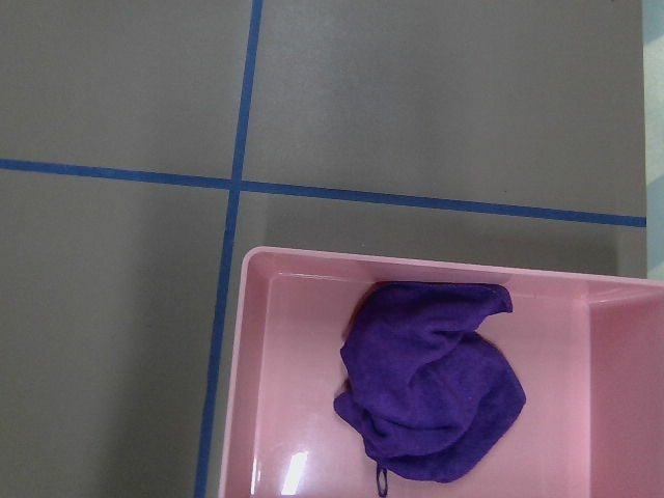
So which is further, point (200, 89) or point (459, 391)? point (200, 89)
